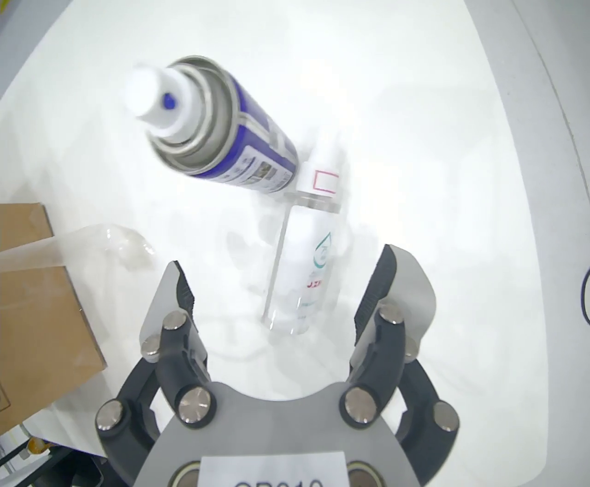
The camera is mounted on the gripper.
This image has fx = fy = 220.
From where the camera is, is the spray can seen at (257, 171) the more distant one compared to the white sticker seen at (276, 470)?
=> yes
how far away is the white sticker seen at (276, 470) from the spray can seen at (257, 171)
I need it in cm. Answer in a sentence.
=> The real-world distance between the spray can seen at (257, 171) and the white sticker seen at (276, 470) is approximately 11.1 centimetres.
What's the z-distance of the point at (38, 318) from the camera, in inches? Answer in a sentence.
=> The estimated depth of the point at (38, 318) from the camera is 9.4 inches.
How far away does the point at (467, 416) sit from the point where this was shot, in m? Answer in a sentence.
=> The distance between the lens and the point at (467, 416) is 0.164 metres.
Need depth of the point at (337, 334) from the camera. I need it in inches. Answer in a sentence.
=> The range from the camera to the point at (337, 334) is 7.4 inches.
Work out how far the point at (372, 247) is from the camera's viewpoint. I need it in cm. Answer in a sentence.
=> Along the camera's viewing axis, the point at (372, 247) is 16.8 centimetres out.
